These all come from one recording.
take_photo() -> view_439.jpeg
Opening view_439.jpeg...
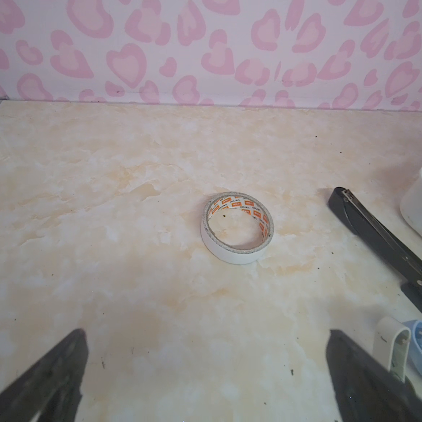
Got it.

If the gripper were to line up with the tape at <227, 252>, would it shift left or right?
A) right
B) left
A

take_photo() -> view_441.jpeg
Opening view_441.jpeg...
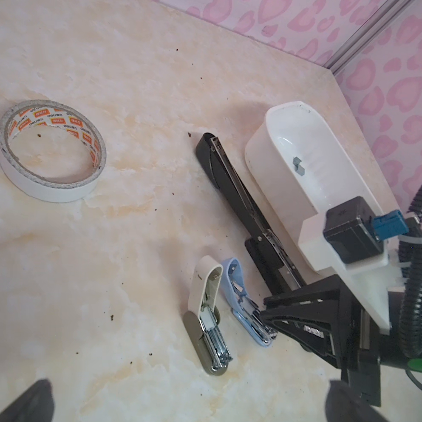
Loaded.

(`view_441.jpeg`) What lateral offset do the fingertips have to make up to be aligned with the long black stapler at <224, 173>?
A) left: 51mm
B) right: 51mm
B

